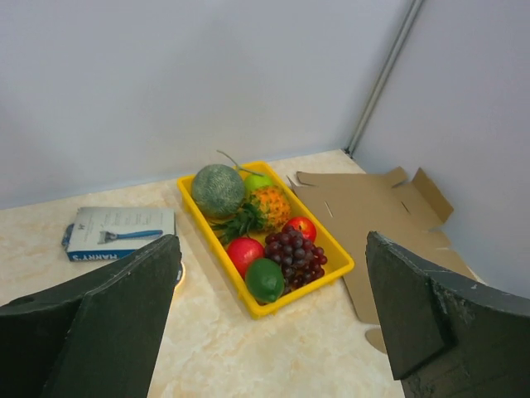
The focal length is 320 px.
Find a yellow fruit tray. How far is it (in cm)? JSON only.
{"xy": [339, 264], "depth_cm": 68.6}
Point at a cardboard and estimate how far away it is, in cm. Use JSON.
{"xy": [354, 205], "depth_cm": 91.4}
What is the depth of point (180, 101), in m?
0.713
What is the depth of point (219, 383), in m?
0.508
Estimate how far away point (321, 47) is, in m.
0.814
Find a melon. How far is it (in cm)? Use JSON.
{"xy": [218, 186], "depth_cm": 67.6}
